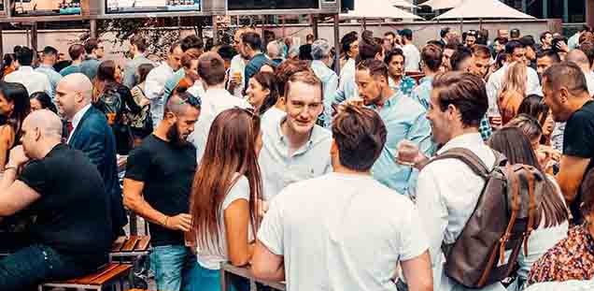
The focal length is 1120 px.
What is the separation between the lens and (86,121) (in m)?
8.49

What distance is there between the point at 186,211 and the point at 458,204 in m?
2.69

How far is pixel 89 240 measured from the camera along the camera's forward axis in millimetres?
7207

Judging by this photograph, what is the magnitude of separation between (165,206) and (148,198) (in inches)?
5.0

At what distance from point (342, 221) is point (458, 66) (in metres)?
7.01

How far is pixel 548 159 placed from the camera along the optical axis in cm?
787

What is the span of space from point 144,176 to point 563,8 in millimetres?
37409

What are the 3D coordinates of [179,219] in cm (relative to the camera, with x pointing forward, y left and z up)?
(689, 72, -45)

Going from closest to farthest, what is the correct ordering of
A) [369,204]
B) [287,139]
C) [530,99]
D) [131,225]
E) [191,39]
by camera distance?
[369,204] < [287,139] < [530,99] < [131,225] < [191,39]

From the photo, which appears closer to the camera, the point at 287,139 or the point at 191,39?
the point at 287,139

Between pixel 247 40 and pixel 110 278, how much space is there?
6.97 metres

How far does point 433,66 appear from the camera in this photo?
10.9m

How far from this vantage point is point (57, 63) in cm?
1617

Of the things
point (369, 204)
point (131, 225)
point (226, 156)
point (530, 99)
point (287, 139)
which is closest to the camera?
point (369, 204)

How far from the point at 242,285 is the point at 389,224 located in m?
1.75

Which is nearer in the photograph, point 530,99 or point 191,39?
point 530,99

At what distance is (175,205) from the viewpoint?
23.4 ft

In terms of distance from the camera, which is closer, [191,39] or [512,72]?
[512,72]

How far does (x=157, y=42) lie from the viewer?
693 inches

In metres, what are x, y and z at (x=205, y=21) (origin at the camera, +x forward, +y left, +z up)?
(17.36, 1.42, 1.91)

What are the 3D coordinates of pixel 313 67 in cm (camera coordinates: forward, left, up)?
(1237, -18, 86)

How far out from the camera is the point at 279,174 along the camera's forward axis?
7291mm

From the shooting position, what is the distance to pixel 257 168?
6.21 m
